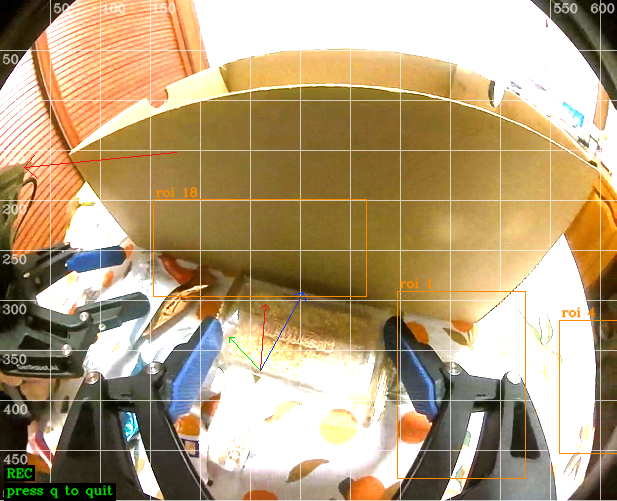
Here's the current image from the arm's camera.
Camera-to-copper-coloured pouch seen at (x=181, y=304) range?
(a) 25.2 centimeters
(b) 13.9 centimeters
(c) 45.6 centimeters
(b)

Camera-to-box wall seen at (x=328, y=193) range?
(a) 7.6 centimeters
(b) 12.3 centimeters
(a)

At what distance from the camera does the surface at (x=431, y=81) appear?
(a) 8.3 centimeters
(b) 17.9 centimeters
(b)

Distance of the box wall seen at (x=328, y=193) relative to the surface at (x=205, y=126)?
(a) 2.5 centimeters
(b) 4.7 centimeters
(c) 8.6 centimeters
(b)

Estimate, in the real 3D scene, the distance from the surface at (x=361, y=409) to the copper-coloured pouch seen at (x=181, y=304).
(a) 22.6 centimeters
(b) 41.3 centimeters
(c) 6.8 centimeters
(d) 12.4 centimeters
(d)

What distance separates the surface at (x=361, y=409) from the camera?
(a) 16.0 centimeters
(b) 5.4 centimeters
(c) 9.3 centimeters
(c)

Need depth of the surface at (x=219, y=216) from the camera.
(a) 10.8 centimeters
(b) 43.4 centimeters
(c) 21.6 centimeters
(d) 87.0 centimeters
(a)

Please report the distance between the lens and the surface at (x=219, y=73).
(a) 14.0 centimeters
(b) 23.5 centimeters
(b)

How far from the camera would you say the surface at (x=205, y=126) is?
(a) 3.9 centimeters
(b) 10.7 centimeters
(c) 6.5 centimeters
(c)

